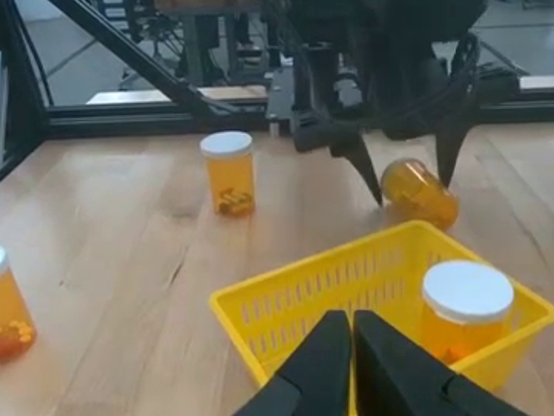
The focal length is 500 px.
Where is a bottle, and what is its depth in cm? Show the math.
Pixel: (422, 200)
Edge pixels: (388, 167), (447, 228)
Size in the image = sqrt((447 - 388)^2 + (228 - 167)^2) = 85 px
Physical size: about 7.3 cm
Depth = focal length * physical size / size in the image = 500 * 7.3 / 85 = 42.9 cm
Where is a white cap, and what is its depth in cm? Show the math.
Pixel: (467, 289)
Edge pixels: (422, 292), (513, 292)
Size in the image = 513 - 422 = 91 px
Physical size: about 4.6 cm
Depth = focal length * physical size / size in the image = 500 * 4.6 / 91 = 25.3 cm
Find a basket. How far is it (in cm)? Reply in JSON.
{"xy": [361, 277], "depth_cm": 32.5}
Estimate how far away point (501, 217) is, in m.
0.445
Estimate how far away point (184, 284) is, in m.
0.383
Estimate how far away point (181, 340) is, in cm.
33.5
